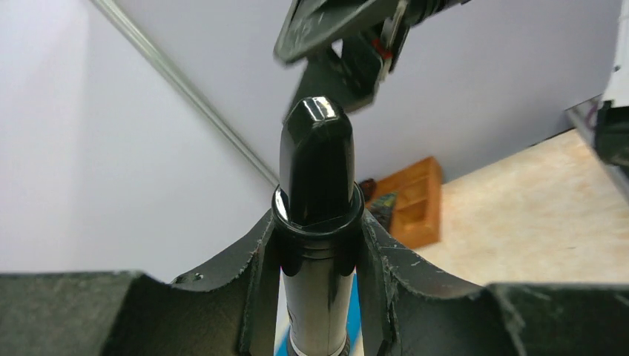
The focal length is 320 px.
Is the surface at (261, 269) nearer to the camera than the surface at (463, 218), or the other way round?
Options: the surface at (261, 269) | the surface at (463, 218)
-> the surface at (261, 269)
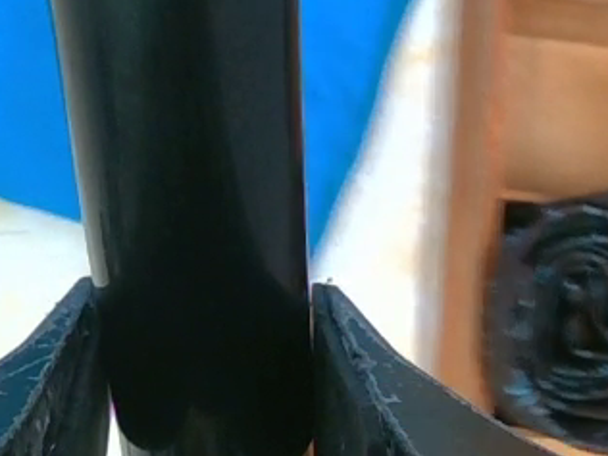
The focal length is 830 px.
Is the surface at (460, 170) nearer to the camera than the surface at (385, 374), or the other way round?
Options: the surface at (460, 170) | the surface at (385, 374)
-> the surface at (385, 374)
